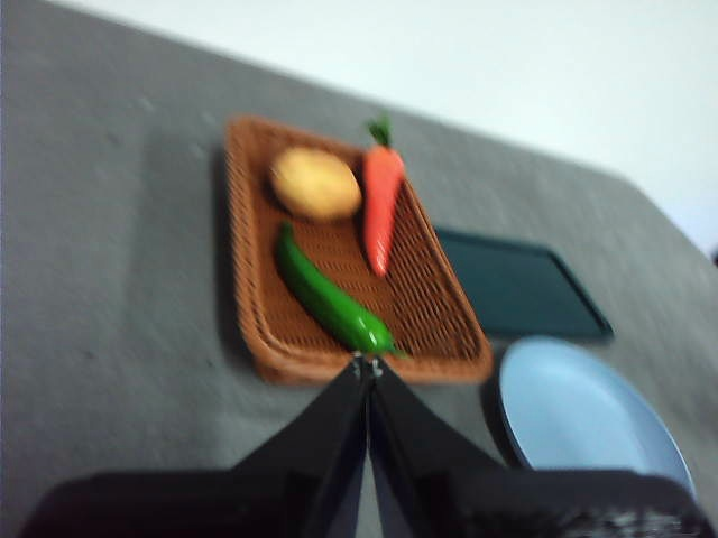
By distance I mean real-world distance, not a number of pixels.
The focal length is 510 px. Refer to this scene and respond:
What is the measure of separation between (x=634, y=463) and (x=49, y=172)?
1.808ft

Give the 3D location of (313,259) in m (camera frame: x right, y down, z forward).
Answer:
(-0.047, -0.009, 0.448)

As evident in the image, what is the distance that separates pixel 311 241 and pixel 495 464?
39.7 centimetres

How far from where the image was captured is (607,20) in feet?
2.59

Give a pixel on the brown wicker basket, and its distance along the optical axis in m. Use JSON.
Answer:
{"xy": [255, 323], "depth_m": 0.305}

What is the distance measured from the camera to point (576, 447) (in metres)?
0.45

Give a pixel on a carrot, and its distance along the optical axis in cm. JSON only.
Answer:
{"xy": [380, 204], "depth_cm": 48.7}

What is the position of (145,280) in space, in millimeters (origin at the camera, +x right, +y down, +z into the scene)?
(-158, 8, 363)

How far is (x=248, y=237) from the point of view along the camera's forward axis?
1.171 feet

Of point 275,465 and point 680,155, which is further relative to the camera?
point 680,155

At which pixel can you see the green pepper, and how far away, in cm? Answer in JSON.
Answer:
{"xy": [328, 300], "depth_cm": 38.2}

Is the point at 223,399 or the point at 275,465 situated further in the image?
the point at 223,399

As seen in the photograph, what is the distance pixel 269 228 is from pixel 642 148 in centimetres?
88.9

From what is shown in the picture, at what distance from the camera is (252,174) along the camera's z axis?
482mm

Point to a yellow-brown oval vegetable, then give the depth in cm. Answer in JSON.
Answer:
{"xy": [315, 185], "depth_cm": 45.0}

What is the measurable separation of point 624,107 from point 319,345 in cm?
82.6

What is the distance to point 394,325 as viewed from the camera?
1.429 ft

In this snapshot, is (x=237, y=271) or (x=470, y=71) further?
(x=470, y=71)

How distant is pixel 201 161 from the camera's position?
48.5cm

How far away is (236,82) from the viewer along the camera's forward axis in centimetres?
63.8

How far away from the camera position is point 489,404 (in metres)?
0.44
